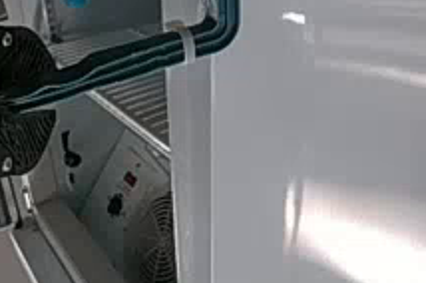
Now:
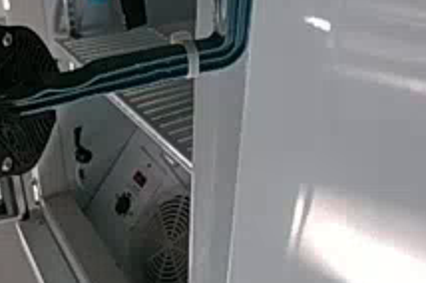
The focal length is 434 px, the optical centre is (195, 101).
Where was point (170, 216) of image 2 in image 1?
[162, 212]
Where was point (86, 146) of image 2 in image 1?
[75, 150]
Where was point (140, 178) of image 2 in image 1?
[130, 178]
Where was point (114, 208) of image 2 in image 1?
[106, 210]
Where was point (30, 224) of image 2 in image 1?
[24, 232]
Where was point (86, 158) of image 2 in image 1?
[75, 162]
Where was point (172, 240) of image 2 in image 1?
[165, 235]
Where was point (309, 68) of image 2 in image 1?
[281, 55]
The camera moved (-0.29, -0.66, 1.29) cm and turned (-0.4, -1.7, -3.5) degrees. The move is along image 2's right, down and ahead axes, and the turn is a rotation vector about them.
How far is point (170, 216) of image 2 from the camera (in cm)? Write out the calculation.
Match in image 1: (162, 212)
Lens distortion: small
Without the rotation = (162, 212) rotated by (0.4, 1.7, 3.5) degrees = (168, 207)
Parallax in y = 207 − 216 = -9 px, too small to triangulate
Depth by eye ≈ 58.5 cm
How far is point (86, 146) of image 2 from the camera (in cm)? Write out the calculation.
Match in image 1: (75, 150)
Lens distortion: small
Without the rotation = (75, 150) rotated by (0.4, 1.7, 3.5) degrees = (86, 140)
Parallax in y = 140 − 146 = -6 px, too small to triangulate
Depth by eye ≈ 61.3 cm
